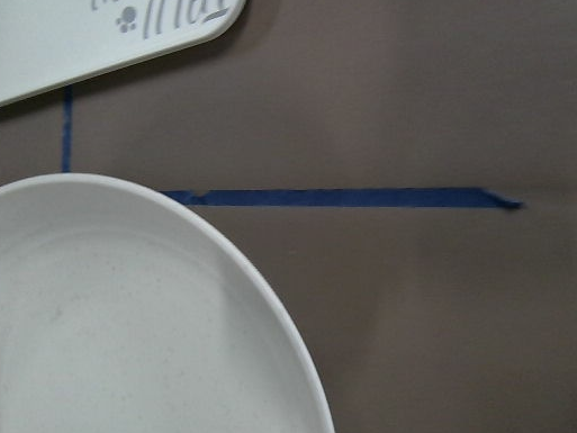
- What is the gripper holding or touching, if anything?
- Nothing that can be seen
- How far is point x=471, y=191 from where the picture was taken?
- About 25.1 centimeters.
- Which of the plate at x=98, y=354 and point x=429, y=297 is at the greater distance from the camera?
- Point x=429, y=297.
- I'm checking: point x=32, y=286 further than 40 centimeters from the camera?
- Nope.
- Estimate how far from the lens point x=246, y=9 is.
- About 32.1 centimeters.
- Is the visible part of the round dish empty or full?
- Empty
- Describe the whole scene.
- A round white dish fills the lower left of a plain brown surface, and part of another white item with grey printing shows at the upper left. Strips of blue tape are stuck to the surface, and the right side is mostly bare.
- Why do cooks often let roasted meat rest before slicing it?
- Resting helps the meat keep more of its juices when it is cut.
